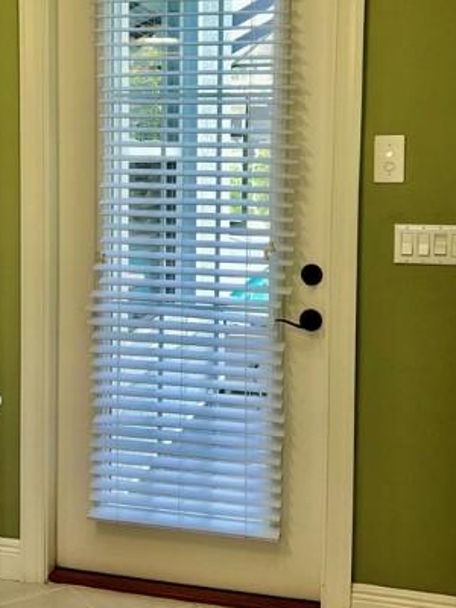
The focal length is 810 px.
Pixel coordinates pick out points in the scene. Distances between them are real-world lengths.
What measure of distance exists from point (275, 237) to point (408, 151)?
1.41 ft

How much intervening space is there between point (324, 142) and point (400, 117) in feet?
0.72

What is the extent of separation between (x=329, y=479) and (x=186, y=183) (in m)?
0.92

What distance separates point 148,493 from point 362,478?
2.07 ft

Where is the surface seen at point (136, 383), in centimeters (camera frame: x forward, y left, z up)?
(241, 27, -23)

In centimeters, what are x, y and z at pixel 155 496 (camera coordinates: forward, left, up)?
(247, 22, -56)

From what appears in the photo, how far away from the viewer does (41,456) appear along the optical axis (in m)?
2.50

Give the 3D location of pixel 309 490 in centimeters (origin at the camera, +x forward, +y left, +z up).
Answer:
(243, -23, -53)

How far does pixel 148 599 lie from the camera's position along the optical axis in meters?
2.49

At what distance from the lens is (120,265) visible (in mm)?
2381

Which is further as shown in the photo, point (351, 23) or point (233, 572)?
point (233, 572)

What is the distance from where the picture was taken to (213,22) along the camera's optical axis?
222cm

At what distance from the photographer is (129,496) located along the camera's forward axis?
2490 mm

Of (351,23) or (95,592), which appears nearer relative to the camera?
(351,23)

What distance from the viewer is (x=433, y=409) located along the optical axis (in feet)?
7.45

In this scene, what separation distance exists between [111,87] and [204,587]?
1.51 m

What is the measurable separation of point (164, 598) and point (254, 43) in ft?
5.35

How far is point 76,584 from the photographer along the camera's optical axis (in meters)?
2.55

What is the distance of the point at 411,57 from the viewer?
211 cm

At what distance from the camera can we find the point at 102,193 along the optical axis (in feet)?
7.80
